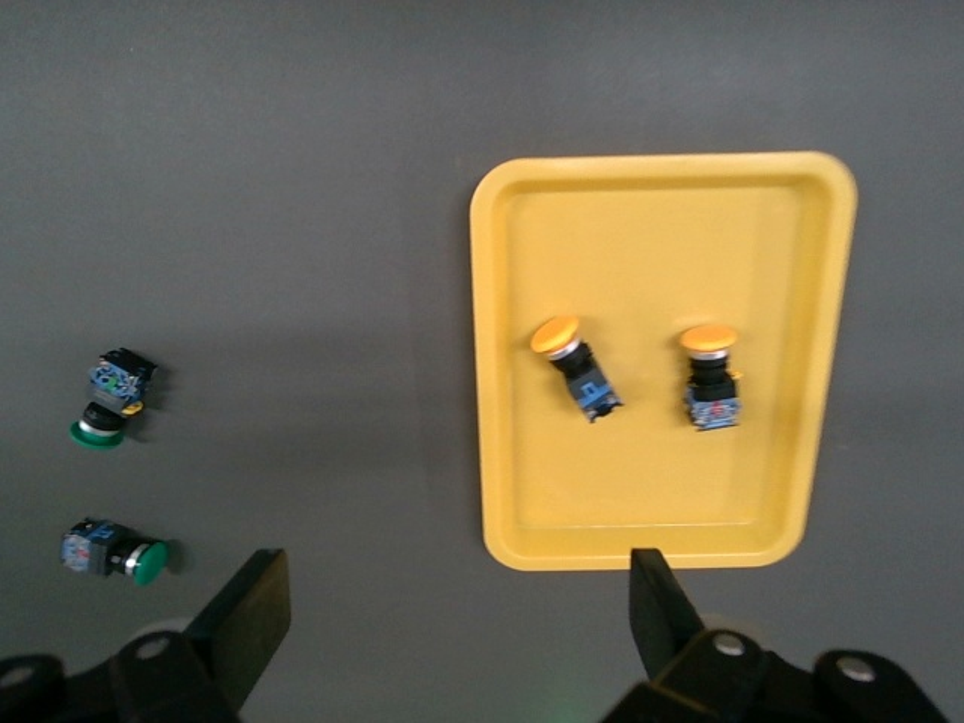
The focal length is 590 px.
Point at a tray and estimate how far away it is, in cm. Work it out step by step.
Position in the image: (648, 241)
Endpoints: (475, 365), (834, 358)
Size in pixels = √((834 - 475)² + (365 - 358)²) = 359 px
Physical size ≈ 27.0 cm
Distance = focal length · physical size / size in pixels = 590 · 27.0 / 359 = 44.4 cm
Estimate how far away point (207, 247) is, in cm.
45.1
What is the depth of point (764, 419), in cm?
48.0
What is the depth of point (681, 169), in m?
0.40
